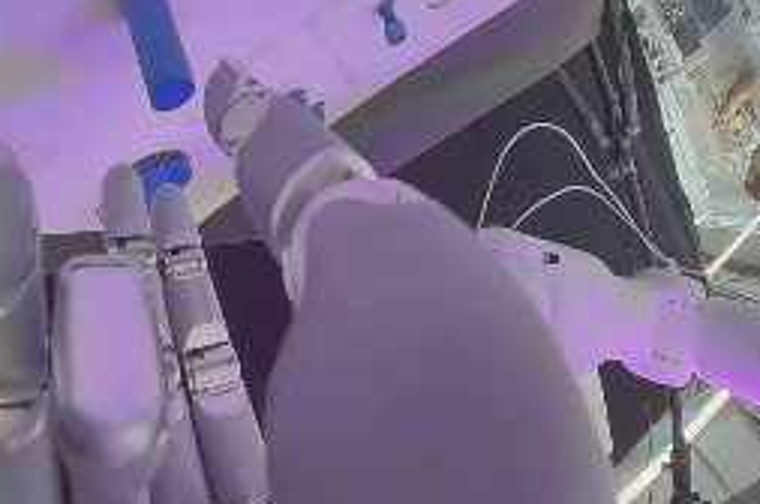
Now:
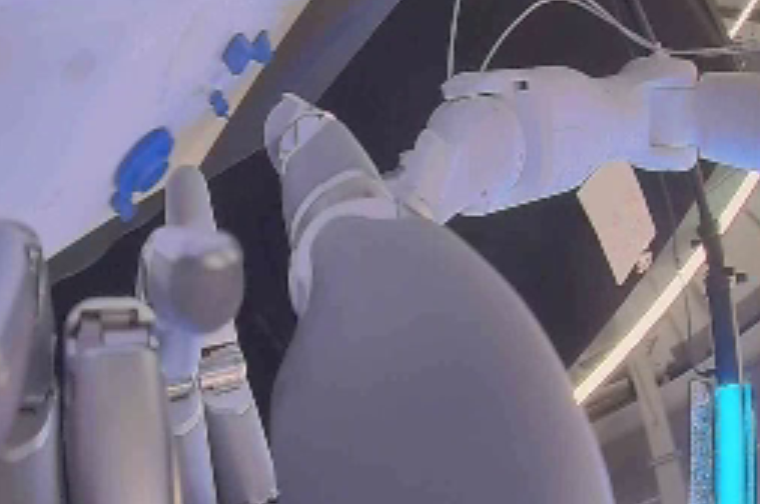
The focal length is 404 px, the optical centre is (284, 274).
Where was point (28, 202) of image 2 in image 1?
[19, 144]
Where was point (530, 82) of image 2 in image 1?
[561, 257]
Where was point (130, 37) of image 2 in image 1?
[208, 10]
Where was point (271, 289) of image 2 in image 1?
hidden
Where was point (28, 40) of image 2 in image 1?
out of view
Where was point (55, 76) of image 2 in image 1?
out of view
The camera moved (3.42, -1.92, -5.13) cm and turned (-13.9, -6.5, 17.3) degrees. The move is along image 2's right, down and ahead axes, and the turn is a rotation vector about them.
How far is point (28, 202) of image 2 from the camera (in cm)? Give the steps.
Match in image 1: (19, 144)
Lens distortion: too large to triangulate
Estimated depth ≈ 23.3 cm
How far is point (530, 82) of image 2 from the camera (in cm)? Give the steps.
Match in image 1: (561, 257)
Lens distortion: too large to triangulate
Estimated depth ≈ 33.4 cm
